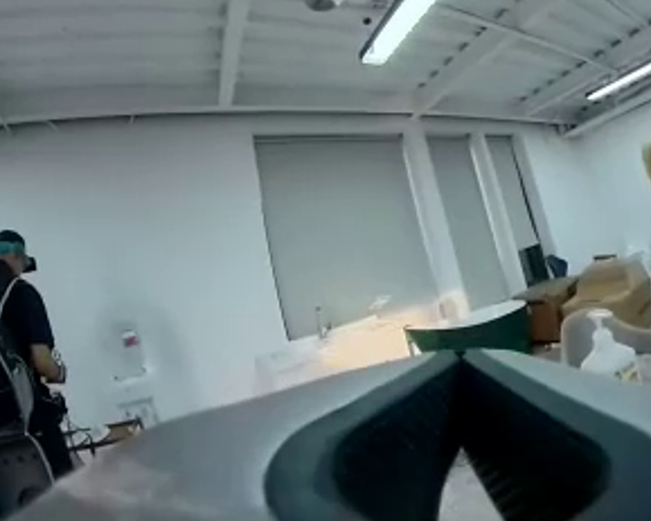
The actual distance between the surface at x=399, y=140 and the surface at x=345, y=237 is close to 1.2 metres.
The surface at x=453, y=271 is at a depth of 3.2 metres.
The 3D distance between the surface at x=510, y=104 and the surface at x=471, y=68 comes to 1.5 metres.
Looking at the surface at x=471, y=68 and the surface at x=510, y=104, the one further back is the surface at x=510, y=104.
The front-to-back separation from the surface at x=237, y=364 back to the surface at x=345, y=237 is 0.4 metres.
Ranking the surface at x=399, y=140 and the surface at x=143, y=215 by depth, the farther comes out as the surface at x=399, y=140.
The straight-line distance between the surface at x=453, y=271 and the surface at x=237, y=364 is 2.1 metres.
